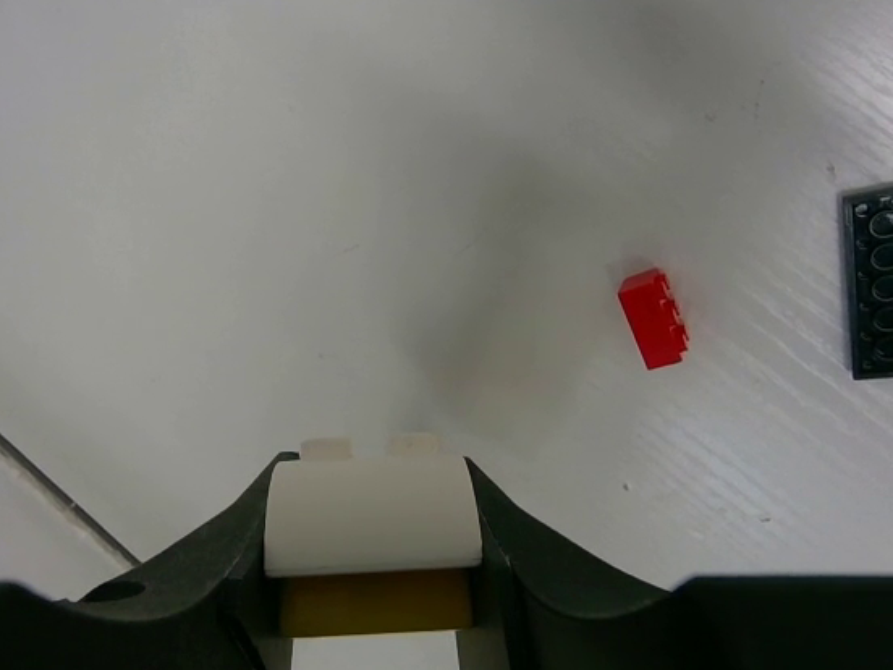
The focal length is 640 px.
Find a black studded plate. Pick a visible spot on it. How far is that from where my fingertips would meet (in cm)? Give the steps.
Where the fingertips would meet: at (375, 468), depth ≈ 14.9 cm
Black studded plate: at (866, 209), depth ≈ 15.2 cm
Ahead = object depth − fingertip depth = 15.2 − 14.9 = 0.3 cm
Right of the fingertips ≈ 11.8 cm
Down from the fingertips ≈ -6.2 cm
Distance = √(ahead² + right² + down²) = √(0.3² + 11.8² + (-6.2)²) = 13.3 cm
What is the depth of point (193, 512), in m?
0.32
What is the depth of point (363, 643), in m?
0.30
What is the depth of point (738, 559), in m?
0.20
